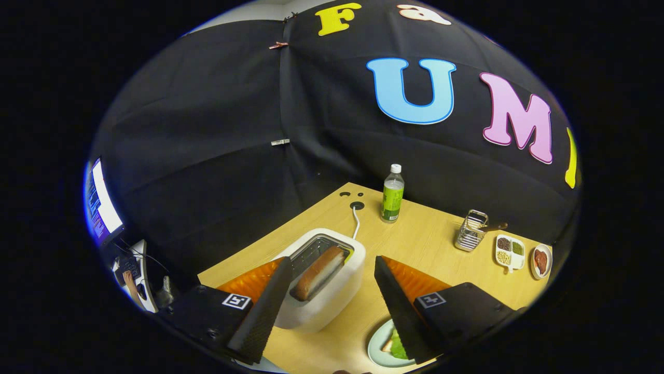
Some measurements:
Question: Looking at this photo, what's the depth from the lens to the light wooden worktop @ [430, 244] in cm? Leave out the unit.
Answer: 43.9

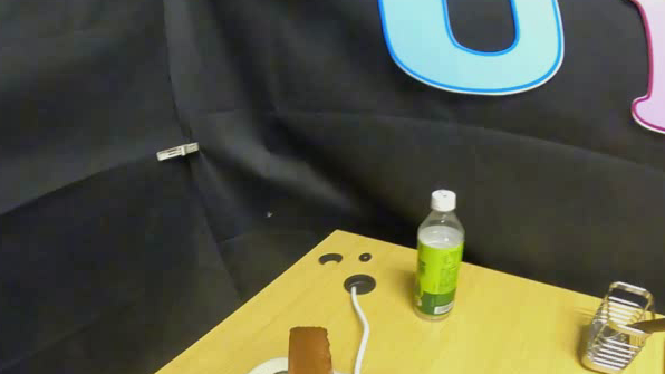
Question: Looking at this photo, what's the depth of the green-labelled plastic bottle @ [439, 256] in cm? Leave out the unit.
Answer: 45.9

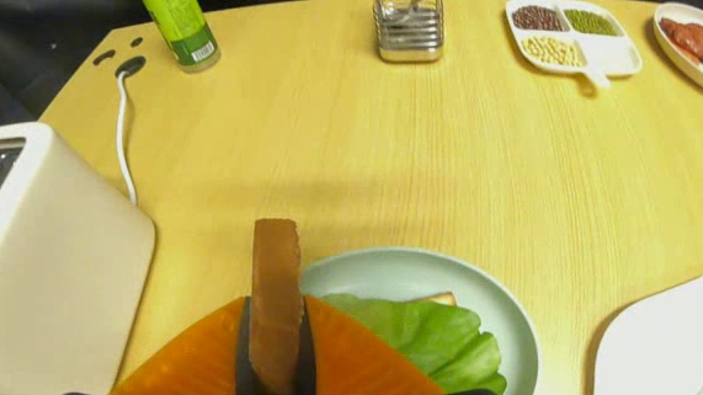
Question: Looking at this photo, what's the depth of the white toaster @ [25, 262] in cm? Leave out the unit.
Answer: 17.3

